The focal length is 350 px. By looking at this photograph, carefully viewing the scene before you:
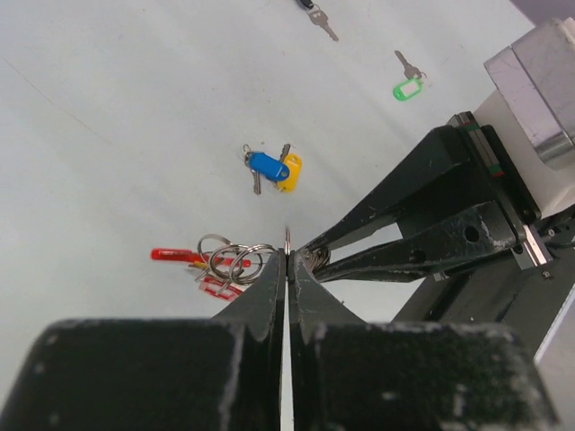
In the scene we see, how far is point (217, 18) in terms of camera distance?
43.8 cm

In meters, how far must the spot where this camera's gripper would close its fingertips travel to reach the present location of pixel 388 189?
0.078

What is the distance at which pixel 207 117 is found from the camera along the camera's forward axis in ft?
1.309

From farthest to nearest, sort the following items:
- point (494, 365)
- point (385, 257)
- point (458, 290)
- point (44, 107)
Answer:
point (458, 290)
point (44, 107)
point (385, 257)
point (494, 365)

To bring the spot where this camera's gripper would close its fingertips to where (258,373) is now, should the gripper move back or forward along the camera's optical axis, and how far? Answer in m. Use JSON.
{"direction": "back", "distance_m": 0.101}

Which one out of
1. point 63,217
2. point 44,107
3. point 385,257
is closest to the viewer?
point 385,257

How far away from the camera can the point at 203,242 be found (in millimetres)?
361

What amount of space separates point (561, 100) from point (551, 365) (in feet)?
1.471

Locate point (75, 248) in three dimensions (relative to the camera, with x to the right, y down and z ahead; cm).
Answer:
(-20.4, 2.9, 33.0)

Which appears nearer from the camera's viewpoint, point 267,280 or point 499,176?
point 267,280

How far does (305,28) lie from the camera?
0.468 metres

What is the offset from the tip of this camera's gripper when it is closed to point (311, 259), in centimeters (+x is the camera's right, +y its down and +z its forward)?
(1.5, 0.8, 7.2)

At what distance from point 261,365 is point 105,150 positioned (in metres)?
0.376

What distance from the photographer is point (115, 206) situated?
349 millimetres

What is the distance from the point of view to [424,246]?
18.1 cm

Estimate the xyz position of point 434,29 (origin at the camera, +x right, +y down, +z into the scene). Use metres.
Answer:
(0.219, -0.288, 0.530)

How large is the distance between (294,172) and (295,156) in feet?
0.069

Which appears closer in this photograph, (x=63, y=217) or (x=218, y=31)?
(x=63, y=217)

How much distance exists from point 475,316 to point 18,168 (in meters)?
0.519

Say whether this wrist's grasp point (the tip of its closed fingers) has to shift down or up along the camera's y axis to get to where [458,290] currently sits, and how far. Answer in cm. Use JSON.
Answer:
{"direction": "down", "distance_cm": 7.0}

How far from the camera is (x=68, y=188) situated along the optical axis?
343 millimetres

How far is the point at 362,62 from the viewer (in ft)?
1.565

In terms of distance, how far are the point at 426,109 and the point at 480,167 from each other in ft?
1.179

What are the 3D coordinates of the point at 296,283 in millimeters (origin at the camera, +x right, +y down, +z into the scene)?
(2, 20, 108)

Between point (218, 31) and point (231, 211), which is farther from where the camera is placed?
point (218, 31)

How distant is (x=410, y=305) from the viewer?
0.405m

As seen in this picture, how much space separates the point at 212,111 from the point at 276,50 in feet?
0.409
